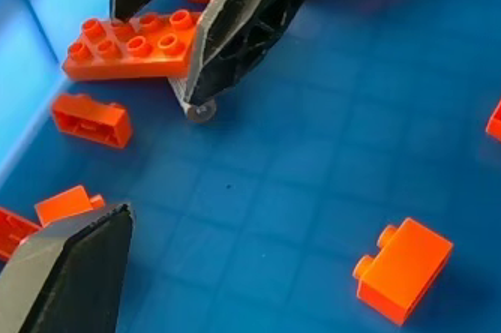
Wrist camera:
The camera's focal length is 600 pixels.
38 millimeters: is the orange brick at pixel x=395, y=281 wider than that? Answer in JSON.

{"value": false}

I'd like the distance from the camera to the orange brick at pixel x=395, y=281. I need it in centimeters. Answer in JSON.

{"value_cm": 19.0}

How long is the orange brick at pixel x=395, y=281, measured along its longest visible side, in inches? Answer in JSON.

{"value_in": 1.2}

